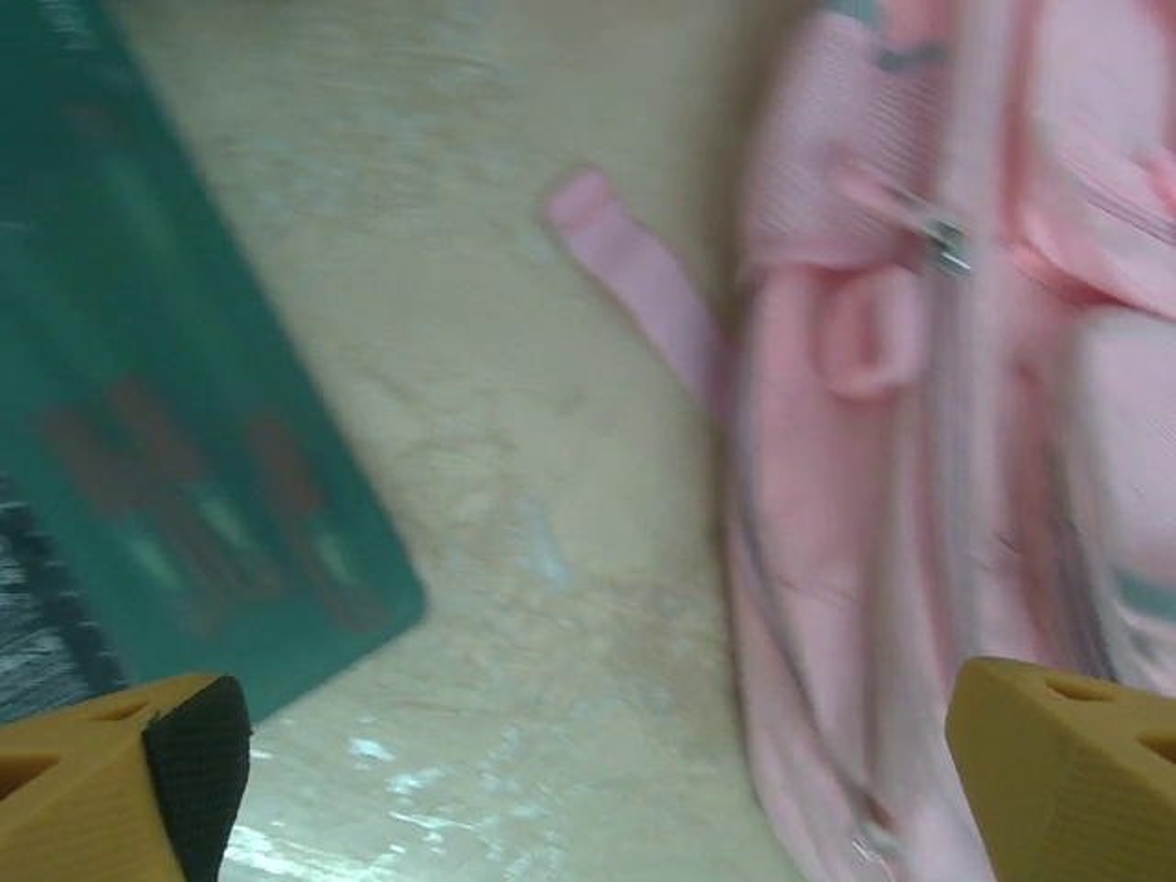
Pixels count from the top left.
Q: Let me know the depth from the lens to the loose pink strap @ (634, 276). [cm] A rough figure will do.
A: Roughly 25 cm.
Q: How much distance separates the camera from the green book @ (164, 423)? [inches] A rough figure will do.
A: Roughly 7 in.
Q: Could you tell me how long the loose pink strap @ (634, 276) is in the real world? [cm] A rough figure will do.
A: Roughly 8 cm.
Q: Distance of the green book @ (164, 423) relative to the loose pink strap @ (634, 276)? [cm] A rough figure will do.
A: Roughly 15 cm.
